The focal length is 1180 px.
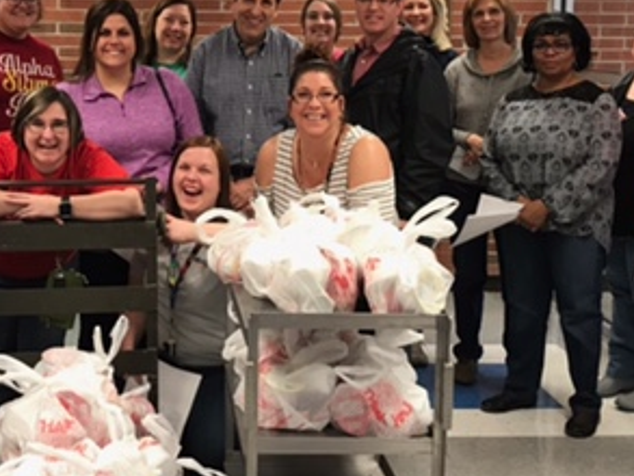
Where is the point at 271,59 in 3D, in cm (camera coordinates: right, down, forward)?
(-16, -62, 408)

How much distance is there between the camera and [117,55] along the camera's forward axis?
349 centimetres

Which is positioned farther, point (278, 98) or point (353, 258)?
point (278, 98)

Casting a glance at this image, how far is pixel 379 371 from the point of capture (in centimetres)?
256

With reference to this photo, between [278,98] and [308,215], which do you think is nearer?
[308,215]

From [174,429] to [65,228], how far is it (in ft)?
1.96

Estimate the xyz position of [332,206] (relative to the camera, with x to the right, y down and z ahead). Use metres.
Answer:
(0.03, -0.07, 2.74)

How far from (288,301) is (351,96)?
166 cm

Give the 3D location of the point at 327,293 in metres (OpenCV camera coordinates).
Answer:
(0.02, 0.11, 2.43)

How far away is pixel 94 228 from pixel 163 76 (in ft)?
3.44

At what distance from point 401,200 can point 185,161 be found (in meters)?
0.97

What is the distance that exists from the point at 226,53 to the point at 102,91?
0.66 meters

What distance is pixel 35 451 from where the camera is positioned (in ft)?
7.61

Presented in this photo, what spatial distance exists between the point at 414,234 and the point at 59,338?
4.68 feet

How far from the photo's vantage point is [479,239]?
15.1ft

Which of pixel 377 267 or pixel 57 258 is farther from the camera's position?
pixel 57 258

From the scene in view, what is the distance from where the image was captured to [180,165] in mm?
3141

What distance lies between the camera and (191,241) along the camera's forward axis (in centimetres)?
296

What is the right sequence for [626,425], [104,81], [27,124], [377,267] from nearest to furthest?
[377,267] → [27,124] → [104,81] → [626,425]

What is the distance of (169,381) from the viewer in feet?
9.86

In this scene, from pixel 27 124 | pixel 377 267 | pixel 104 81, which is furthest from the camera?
pixel 104 81

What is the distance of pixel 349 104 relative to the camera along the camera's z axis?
3945 millimetres

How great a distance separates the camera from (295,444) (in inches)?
97.7
